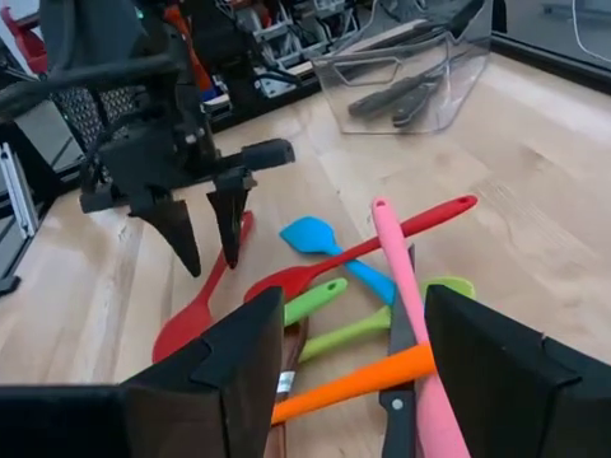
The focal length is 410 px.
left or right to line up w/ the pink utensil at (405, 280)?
Right.

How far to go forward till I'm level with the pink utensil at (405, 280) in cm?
15.1 cm.

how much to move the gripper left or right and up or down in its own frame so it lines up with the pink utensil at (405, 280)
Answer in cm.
5.0 cm to the right and 7.2 cm down.

